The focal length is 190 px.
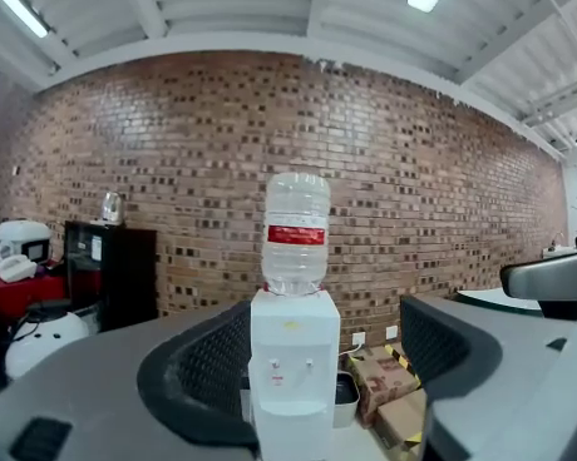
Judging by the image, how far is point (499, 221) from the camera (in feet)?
3.808

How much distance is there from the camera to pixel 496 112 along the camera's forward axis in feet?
3.732

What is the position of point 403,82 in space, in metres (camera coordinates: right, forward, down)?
(0.940, 1.130, -1.283)

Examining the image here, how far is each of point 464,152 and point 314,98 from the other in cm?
143.4

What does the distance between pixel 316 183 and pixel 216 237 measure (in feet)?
2.505

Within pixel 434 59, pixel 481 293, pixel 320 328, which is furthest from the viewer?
pixel 434 59

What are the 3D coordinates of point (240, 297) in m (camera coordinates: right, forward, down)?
(-0.298, 1.152, 0.407)

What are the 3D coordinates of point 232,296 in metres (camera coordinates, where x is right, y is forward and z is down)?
(-0.344, 1.151, 0.400)

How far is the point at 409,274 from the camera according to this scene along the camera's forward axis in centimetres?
115.8

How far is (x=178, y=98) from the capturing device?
1.119 meters

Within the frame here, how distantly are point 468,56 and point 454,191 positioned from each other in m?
1.544

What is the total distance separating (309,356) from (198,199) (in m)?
1.020

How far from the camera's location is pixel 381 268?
1156 millimetres

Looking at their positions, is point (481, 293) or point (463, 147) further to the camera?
point (463, 147)

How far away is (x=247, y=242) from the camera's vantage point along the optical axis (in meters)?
1.146

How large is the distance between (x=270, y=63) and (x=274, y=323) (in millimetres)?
1628

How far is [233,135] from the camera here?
1.131m

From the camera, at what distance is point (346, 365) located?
1.073 m

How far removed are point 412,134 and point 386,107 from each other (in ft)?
0.977

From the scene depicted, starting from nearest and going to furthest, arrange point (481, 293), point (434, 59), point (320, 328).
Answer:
1. point (320, 328)
2. point (481, 293)
3. point (434, 59)

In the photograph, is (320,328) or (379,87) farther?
(379,87)

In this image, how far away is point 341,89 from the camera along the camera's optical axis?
1.128 metres

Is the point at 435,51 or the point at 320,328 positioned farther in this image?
the point at 435,51
